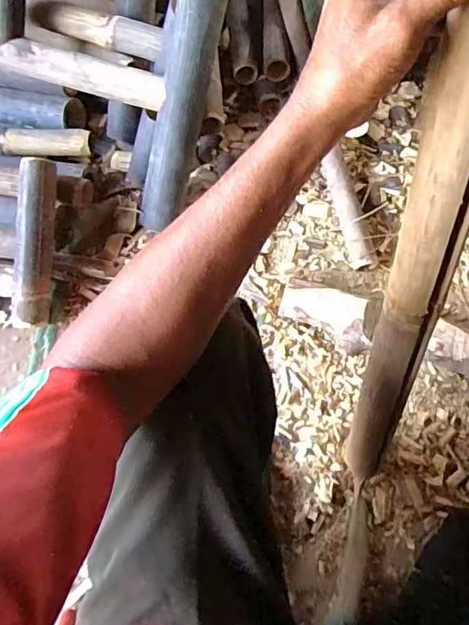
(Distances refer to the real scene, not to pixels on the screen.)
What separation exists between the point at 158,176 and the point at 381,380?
1.666 feet

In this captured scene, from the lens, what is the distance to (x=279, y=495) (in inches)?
28.95

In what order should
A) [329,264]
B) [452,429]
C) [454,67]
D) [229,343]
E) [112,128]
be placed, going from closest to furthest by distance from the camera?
[454,67]
[229,343]
[452,429]
[329,264]
[112,128]

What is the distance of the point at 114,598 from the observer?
42.7 centimetres

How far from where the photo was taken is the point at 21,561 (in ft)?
0.77

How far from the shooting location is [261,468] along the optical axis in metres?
0.45

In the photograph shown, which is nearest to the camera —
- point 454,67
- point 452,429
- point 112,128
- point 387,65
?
point 387,65

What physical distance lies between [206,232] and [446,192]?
183mm

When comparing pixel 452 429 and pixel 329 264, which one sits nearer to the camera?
pixel 452 429

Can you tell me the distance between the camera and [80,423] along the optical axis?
11.47 inches

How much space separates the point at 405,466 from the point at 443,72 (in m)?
0.59

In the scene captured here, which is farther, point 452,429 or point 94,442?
point 452,429

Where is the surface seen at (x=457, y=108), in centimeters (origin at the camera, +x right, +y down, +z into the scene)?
(14.7, -13.4, 30.7)

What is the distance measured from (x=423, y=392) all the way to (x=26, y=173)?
27.71 inches

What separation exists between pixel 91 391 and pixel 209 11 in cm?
62.9

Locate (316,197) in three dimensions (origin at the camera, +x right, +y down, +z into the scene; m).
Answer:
(0.157, -0.220, 0.928)

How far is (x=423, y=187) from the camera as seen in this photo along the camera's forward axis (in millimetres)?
366

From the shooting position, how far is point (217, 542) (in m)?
0.42

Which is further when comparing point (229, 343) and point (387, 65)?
point (229, 343)

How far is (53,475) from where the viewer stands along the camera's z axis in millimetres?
261

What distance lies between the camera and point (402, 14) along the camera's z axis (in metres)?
0.25

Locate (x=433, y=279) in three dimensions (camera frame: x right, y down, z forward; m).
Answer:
(0.172, -0.029, 0.421)

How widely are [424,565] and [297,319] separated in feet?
1.18
